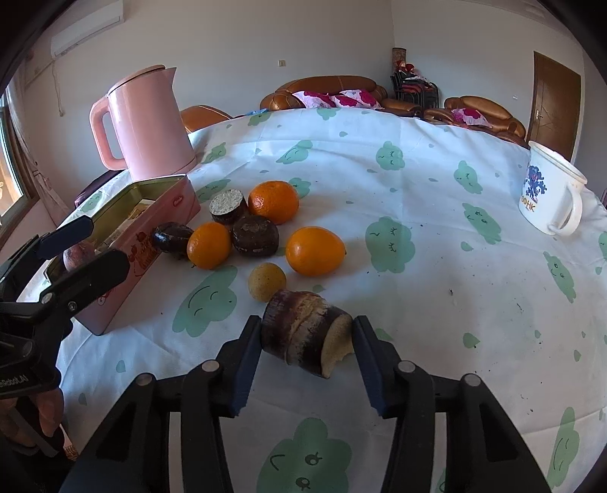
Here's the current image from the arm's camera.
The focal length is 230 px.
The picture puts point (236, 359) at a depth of 0.081 m.
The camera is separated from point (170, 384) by 0.066 m.
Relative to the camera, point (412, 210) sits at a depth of 0.214 m.
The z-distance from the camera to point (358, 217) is 0.211 m.
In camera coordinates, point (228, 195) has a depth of 0.204 m.
